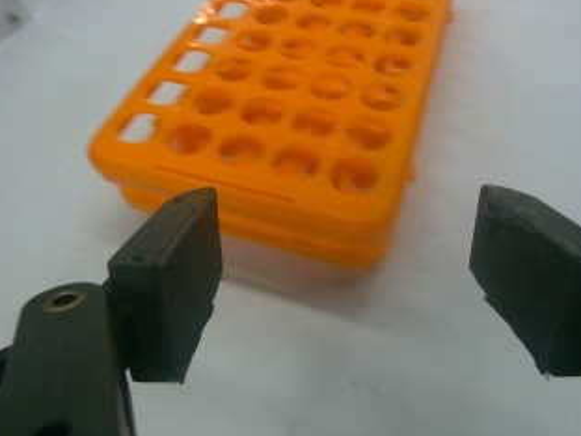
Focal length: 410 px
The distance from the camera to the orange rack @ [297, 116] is 165 millimetres.
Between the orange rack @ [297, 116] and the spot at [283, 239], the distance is 50 millimetres.
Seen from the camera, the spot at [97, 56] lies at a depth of 281 millimetres.
